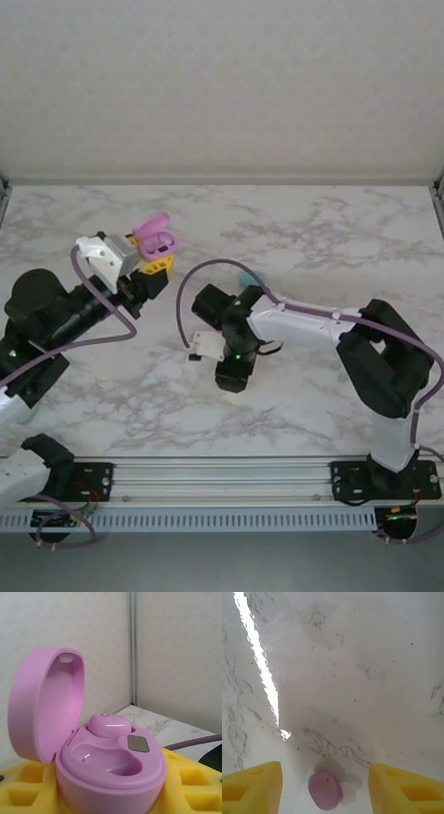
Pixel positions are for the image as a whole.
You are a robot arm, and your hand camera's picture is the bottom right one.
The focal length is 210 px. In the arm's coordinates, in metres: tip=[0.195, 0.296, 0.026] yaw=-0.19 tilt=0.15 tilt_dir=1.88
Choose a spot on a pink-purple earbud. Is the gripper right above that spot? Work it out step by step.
Pink-purple earbud: pixel (324, 790)
Going straight down, the gripper lands at: (327, 747)
Error right in the image ≈ -0.001 m
Error up in the image ≈ -0.022 m
Image right, in the arm's axes = (cos(yaw), sin(yaw)) = (cos(-0.19), sin(-0.19)) = (0.982, -0.189)
Image up, in the arm's axes = (-sin(yaw), cos(yaw)) = (0.189, 0.982)
Move = error right × image right + error up × image up = -0.001 × (0.982, -0.189) + (-0.022) × (0.189, 0.982) = (-0.005, -0.021) m
Goal = tip + move = (0.195, 0.296) + (-0.005, -0.021) = (0.190, 0.275) m
Length of the move = √((-0.005)² + (-0.021)²) = 0.022 m
Lined up (within 0.02 m)? 0.022 ≥ 0.02, so no
